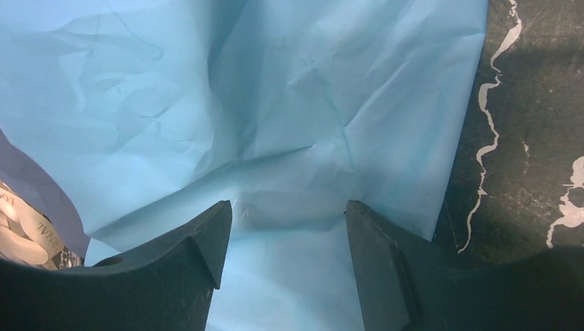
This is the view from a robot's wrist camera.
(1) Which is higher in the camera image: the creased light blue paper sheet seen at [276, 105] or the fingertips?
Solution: the creased light blue paper sheet seen at [276, 105]
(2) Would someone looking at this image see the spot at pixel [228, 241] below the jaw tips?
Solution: yes
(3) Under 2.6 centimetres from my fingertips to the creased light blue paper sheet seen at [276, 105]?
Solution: no
